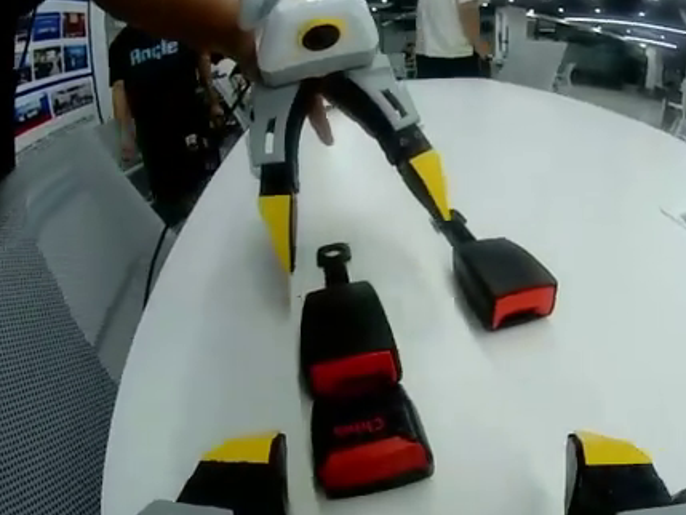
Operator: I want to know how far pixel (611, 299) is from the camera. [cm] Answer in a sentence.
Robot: The distance between the lens and pixel (611, 299) is 19.2 cm.
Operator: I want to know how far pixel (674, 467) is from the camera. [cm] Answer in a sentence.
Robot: The distance between the lens and pixel (674, 467) is 8.3 cm.
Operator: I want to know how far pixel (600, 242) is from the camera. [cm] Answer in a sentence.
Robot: The distance between the lens and pixel (600, 242) is 25.0 cm.
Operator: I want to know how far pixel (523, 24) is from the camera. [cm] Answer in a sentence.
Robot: The distance between the lens and pixel (523, 24) is 444.7 cm.
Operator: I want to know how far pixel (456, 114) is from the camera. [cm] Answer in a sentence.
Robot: The distance between the lens and pixel (456, 114) is 75.8 cm.
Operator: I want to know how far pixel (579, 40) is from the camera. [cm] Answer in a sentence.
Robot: The distance between the lens and pixel (579, 40) is 382.7 cm.
